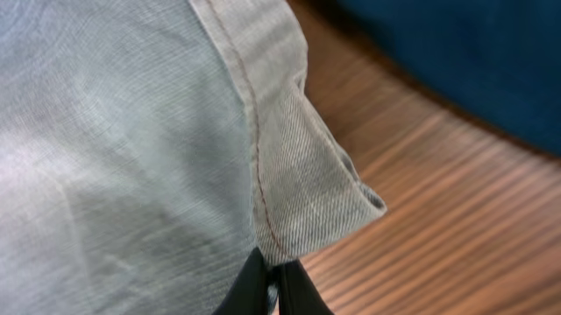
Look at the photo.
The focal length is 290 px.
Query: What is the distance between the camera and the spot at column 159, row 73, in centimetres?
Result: About 14.6 cm
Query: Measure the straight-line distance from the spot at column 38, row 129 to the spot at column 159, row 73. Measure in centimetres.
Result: About 8.2 cm
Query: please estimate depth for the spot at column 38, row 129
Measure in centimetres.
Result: About 16.0 cm
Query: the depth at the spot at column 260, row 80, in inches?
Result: About 5.6 in
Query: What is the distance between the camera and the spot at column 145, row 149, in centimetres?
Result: About 15.6 cm
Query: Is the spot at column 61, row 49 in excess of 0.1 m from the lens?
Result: Yes
